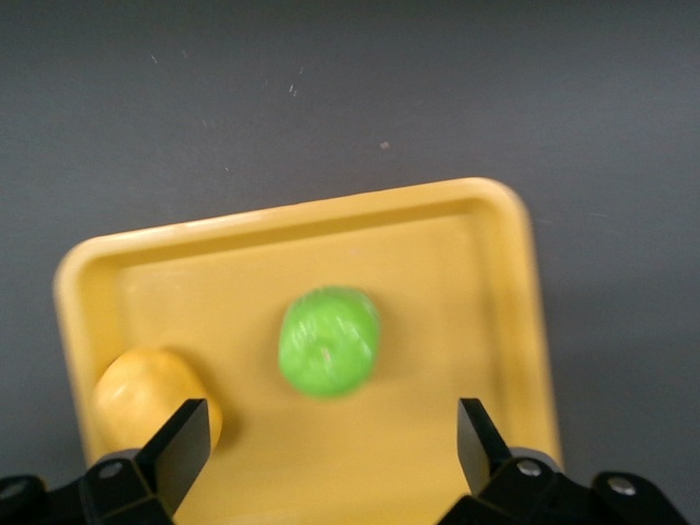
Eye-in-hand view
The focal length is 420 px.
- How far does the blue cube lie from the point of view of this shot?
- Blue cube not found
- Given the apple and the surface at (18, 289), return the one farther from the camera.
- The surface at (18, 289)
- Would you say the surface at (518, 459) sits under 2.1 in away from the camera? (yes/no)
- No
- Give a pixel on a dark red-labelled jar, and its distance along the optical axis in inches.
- No dark red-labelled jar visible
